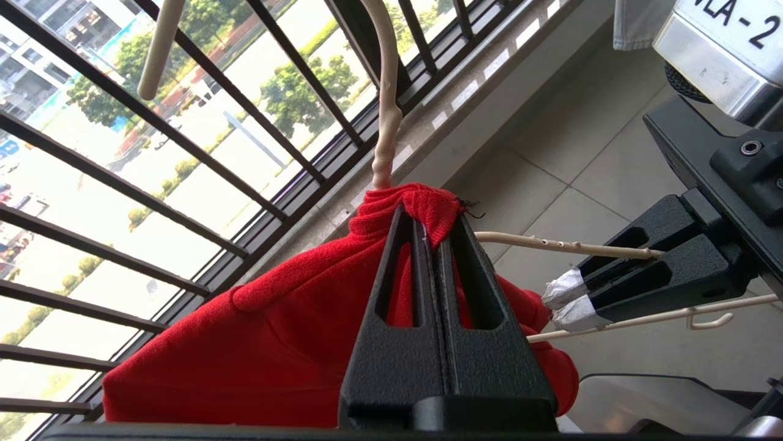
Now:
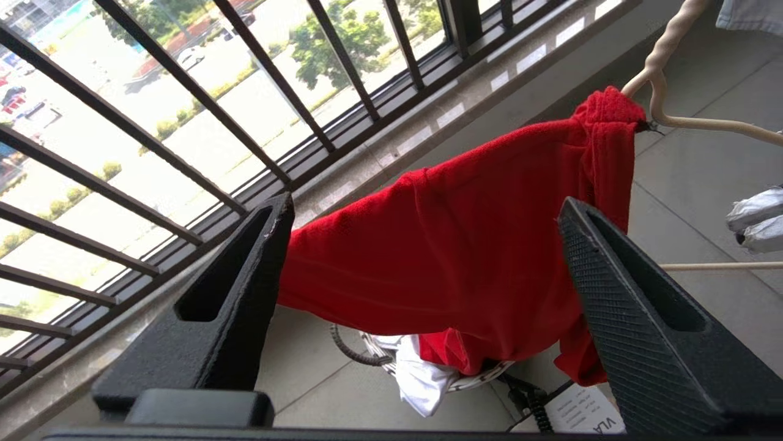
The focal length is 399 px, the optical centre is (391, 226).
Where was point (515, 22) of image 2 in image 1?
[439, 67]
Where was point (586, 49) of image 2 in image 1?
[514, 78]
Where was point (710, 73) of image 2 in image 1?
[636, 80]
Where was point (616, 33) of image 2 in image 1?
[539, 59]
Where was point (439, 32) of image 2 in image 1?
[369, 88]
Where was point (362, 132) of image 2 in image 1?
[311, 196]
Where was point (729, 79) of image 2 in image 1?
[654, 83]
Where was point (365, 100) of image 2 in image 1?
[307, 167]
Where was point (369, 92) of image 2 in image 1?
[312, 156]
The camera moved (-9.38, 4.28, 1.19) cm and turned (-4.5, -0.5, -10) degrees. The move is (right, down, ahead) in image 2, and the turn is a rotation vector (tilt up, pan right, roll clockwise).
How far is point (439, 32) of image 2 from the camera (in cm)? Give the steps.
Same point in image 1: (369, 88)
Lens distortion: small
With the camera's turn undone = (369, 88) rotated by (4.5, 0.5, 10) degrees = (400, 51)
Shift in x = 400 − 439 = -39 px
Pixels from centre = 400 − 391 = 9 px
Depth = (focal length × move right − pixels from centre × move ahead) / shift = (399 × (-9.38) − 9 × 1.19) / (-39) = (-3742.62 − 10.71) / (-39) = -3753.33 / (-39) = 96.2 cm
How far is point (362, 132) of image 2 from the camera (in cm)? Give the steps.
Same point in image 1: (311, 196)
Lens distortion: small
With the camera's turn undone = (311, 196) rotated by (4.5, 0.5, 10) degrees = (323, 151)
Shift in x = 323 − 362 = -39 px
Pixels from centre = 323 − 391 = -68 px
Depth = (focal length × move right − pixels from centre × move ahead) / shift = (399 × (-9.38) − (-68) × 1.19) / (-39) = (-3742.62 − (-80.92)) / (-39) = -3661.7 / (-39) = 93.9 cm
